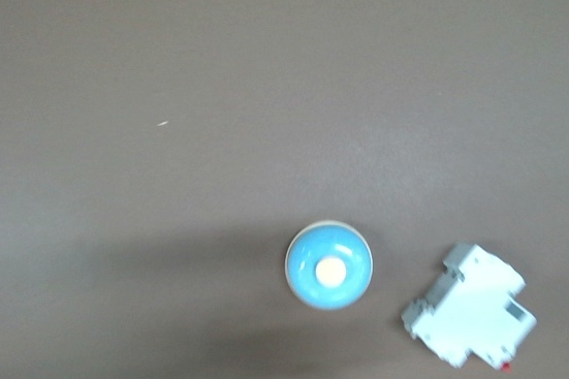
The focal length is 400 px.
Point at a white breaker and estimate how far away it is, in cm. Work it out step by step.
Pixel: (467, 317)
Edges: (439, 358), (511, 266)
Span in the image = √((511 − 439)² + (358 − 266)²) = 117 px
True span ≈ 7.9 cm
Depth = focal length × true span ÷ span in the image = 400 × 7.9 ÷ 117 = 27.0 cm
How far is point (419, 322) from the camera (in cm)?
27.1
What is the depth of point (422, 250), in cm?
30.2
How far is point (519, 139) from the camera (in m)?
0.296
